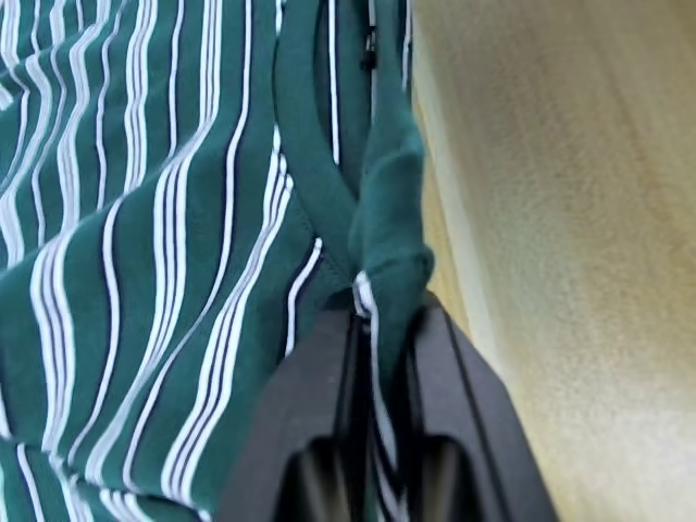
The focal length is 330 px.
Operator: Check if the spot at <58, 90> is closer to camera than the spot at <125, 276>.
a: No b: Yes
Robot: a: No
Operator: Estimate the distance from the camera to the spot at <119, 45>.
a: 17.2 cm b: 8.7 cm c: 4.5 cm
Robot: a: 17.2 cm
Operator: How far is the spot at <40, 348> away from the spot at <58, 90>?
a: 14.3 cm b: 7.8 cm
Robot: a: 14.3 cm
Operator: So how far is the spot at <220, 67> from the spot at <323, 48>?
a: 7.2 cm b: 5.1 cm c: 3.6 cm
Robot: b: 5.1 cm
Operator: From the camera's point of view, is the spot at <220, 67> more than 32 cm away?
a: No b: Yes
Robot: a: No
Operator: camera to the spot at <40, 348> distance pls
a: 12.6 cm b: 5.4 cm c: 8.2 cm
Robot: a: 12.6 cm
